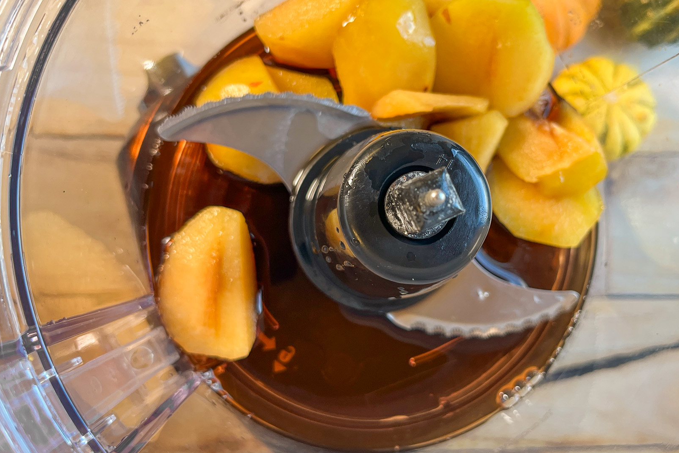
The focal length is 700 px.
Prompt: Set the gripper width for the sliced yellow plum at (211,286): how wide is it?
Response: about 36 millimeters

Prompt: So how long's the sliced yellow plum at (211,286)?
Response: about 56 millimeters

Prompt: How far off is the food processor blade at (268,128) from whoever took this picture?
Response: about 254 millimeters

